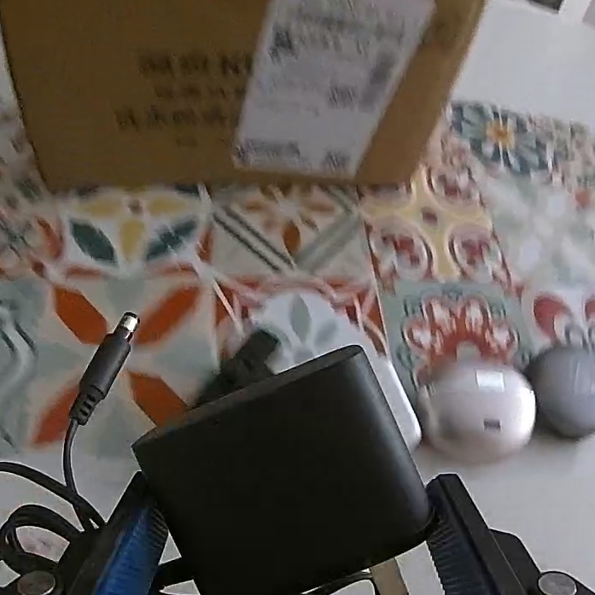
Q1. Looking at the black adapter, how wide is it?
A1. 5.1 centimeters

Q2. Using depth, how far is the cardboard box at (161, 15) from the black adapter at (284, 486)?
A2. 21.2 centimeters

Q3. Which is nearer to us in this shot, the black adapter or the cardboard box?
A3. The black adapter

